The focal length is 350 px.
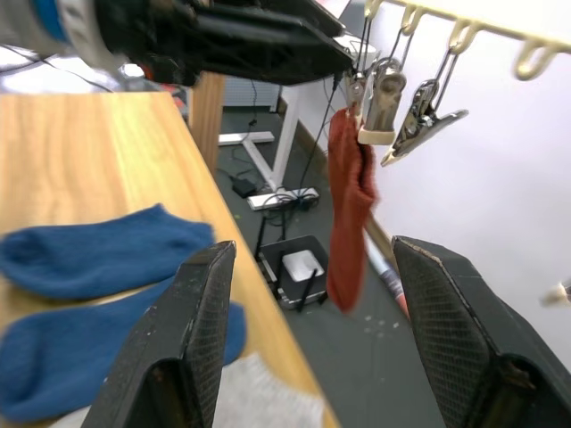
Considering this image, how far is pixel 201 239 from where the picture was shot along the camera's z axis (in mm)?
367

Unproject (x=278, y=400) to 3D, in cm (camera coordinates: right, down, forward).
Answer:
(-0.6, 14.8, 26.9)

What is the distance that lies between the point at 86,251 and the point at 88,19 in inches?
9.06

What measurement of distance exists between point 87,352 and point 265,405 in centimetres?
14.2

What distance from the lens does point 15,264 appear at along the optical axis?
0.304 metres

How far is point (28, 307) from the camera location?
0.946 ft

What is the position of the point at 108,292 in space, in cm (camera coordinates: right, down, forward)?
(-15.8, 7.1, 30.6)

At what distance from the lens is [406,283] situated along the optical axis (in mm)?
96

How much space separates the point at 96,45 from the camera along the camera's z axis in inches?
6.52

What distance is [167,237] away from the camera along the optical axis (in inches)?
14.20

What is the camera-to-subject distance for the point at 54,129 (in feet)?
1.589

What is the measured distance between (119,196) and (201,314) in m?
0.388

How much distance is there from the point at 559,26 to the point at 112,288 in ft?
1.132

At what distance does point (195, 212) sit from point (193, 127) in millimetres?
206

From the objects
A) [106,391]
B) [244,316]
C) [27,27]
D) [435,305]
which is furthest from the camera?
[244,316]

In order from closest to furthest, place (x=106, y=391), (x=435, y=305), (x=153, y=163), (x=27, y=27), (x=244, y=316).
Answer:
1. (x=106, y=391)
2. (x=435, y=305)
3. (x=27, y=27)
4. (x=244, y=316)
5. (x=153, y=163)

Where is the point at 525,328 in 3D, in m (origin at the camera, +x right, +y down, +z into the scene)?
(0.044, 0.021, 0.062)

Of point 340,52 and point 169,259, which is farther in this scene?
point 169,259

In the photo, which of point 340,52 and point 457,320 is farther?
point 340,52

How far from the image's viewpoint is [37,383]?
0.244 m

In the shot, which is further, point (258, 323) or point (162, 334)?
point (258, 323)

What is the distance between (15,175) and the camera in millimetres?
405

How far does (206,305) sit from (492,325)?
2.15 inches
